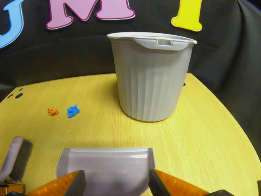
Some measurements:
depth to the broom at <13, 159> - 18 centimeters
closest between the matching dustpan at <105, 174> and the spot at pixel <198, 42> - the matching dustpan at <105, 174>
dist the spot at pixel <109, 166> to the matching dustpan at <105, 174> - 2 centimeters
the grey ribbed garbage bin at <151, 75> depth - 27 centimeters
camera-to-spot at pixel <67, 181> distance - 9 centimeters
